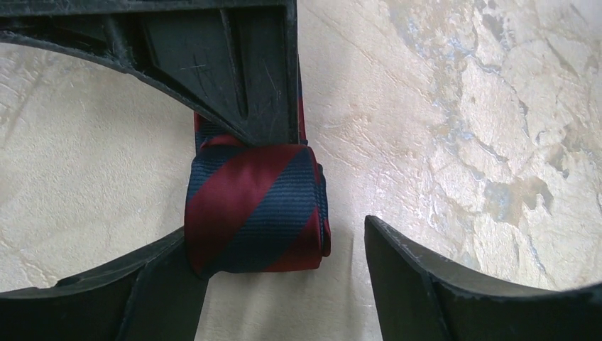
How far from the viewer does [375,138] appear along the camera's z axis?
7.20 inches

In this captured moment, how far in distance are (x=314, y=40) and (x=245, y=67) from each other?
0.09 meters

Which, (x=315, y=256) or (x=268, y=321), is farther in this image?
(x=268, y=321)

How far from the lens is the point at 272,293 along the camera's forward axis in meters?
0.15

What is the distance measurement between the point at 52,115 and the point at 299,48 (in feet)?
0.46

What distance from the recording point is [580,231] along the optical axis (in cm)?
18.7

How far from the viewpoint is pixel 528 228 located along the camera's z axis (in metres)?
0.18

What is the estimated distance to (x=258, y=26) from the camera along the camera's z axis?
105 mm

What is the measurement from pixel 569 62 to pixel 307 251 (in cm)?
24.4

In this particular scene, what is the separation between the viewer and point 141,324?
0.08 m

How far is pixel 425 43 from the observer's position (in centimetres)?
20.5

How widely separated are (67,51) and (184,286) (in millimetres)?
89

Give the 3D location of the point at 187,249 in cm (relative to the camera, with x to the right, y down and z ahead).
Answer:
(-4.1, 2.7, 10.7)

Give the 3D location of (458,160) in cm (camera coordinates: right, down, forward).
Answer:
(9.4, -0.7, 18.7)

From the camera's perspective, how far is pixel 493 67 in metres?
0.21

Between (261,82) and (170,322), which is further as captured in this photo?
(261,82)
